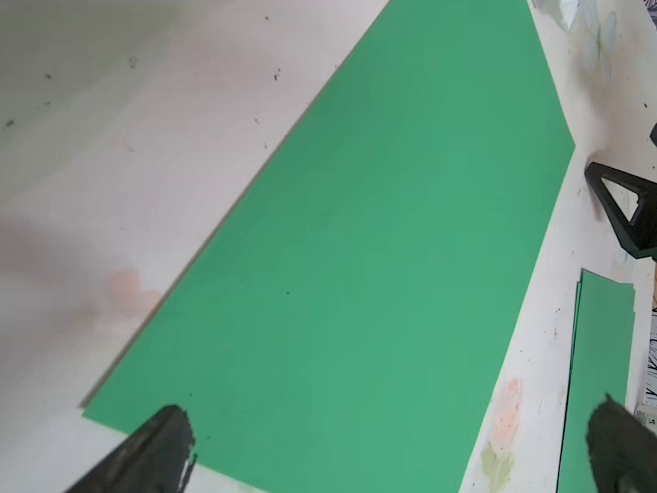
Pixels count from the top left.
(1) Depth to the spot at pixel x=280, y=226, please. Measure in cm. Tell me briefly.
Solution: From where the picture was taken, the spot at pixel x=280, y=226 is about 15.4 centimetres away.
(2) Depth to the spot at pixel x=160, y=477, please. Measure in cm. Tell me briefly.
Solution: From where the picture was taken, the spot at pixel x=160, y=477 is about 9.6 centimetres away.
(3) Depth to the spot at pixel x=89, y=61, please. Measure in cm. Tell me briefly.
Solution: From where the picture was taken, the spot at pixel x=89, y=61 is about 11.3 centimetres away.
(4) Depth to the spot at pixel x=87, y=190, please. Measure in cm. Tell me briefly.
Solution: From where the picture was taken, the spot at pixel x=87, y=190 is about 11.8 centimetres away.
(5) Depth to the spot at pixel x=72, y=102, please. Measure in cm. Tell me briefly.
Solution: From where the picture was taken, the spot at pixel x=72, y=102 is about 11.3 centimetres away.
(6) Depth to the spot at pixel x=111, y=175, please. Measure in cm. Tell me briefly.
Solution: From where the picture was taken, the spot at pixel x=111, y=175 is about 12.0 centimetres away.
